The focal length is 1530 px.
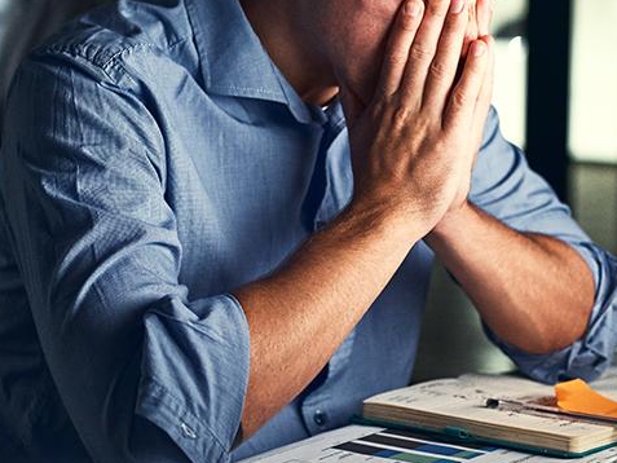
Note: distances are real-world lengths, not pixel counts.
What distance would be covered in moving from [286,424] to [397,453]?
9.7 inches

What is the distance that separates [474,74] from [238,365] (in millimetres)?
426

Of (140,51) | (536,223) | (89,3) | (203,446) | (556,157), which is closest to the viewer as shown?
(203,446)

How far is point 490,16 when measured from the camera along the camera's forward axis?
1538mm

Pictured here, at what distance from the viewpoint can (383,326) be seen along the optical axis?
1.68m

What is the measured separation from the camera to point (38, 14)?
159 inches

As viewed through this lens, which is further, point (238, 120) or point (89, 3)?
point (89, 3)

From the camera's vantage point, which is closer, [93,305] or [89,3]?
[93,305]

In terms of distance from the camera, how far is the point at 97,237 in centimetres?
129

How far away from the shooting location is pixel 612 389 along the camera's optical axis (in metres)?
1.55

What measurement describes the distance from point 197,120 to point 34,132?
18cm

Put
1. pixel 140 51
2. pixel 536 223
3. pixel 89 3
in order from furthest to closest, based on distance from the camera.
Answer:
pixel 89 3 > pixel 536 223 > pixel 140 51

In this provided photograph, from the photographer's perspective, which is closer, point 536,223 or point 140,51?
point 140,51

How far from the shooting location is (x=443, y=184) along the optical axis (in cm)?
145

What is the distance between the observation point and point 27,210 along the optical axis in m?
1.37

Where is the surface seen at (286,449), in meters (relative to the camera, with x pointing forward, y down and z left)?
(1.35, 0.19, 0.02)

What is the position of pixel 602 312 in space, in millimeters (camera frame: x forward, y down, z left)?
(1696, 90, -326)

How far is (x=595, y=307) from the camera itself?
1694mm

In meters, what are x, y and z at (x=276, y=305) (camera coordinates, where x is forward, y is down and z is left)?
(1.31, 0.06, 0.03)

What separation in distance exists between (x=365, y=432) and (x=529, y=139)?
6.50 ft

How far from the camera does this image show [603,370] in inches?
65.7

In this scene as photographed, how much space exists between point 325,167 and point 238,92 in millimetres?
150
